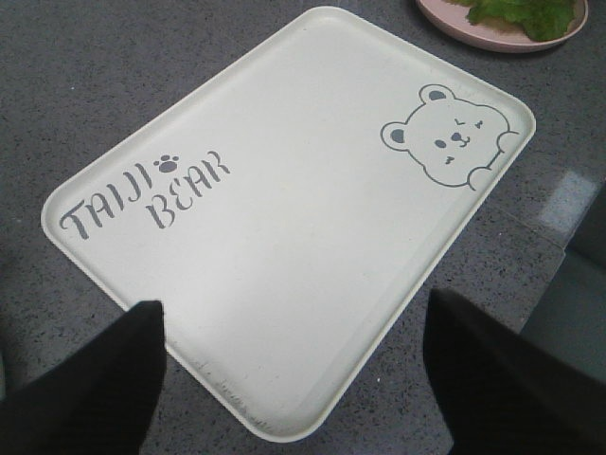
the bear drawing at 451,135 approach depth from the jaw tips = 32.5 cm
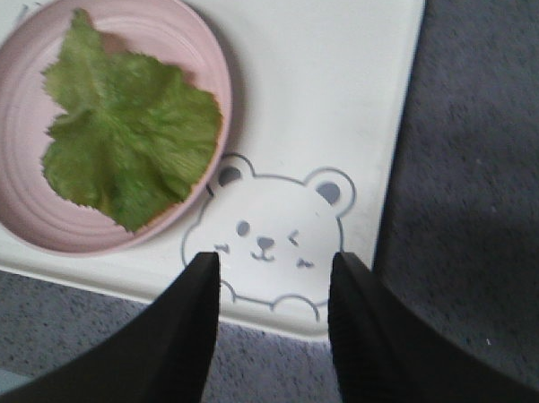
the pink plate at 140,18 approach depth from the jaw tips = 26.2 cm
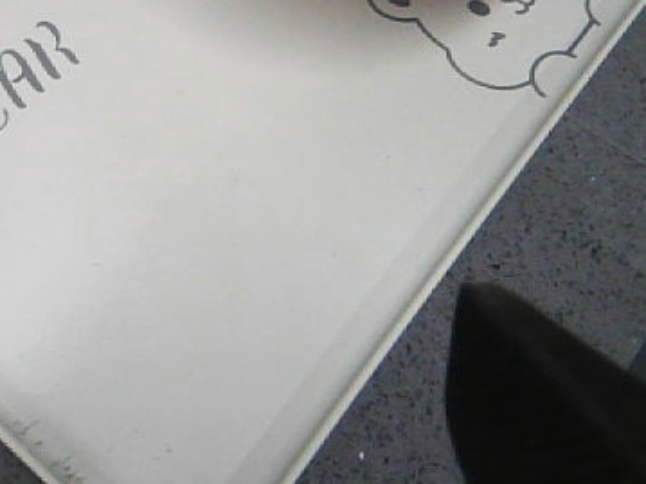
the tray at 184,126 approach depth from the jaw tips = 25.9 cm
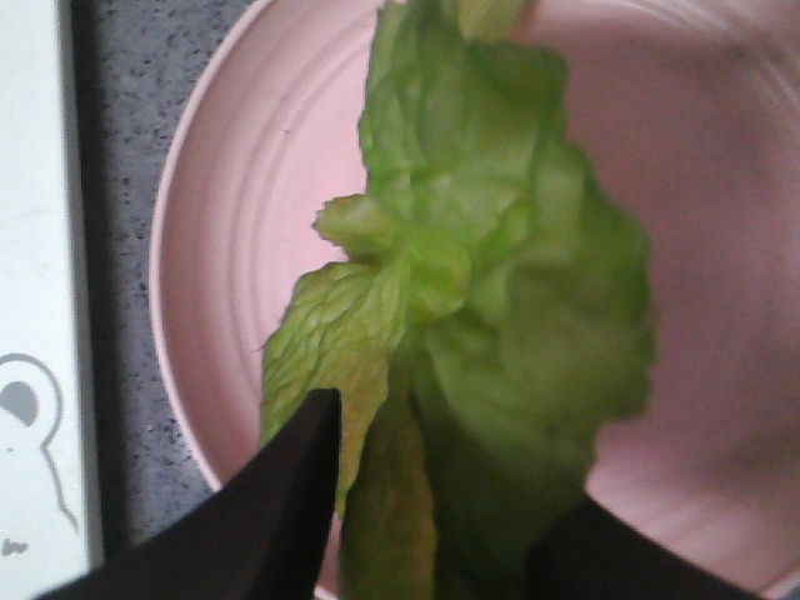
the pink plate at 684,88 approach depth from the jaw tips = 6.5 cm
